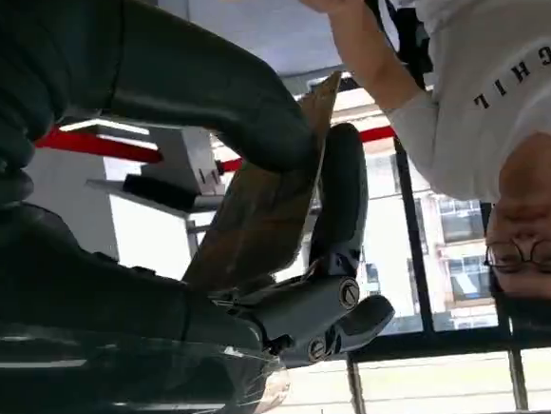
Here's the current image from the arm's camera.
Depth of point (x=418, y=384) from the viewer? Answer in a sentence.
The range from the camera to point (x=418, y=384) is 3.57 meters.
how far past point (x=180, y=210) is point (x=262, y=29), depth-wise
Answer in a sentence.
The camera's distance to point (x=262, y=29) is greater than its distance to point (x=180, y=210) by 1.25 meters.
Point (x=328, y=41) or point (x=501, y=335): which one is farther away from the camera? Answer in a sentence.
Comparing how far point (x=328, y=41) and point (x=501, y=335) are from the camera, the farther is point (x=501, y=335).
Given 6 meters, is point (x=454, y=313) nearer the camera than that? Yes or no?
yes
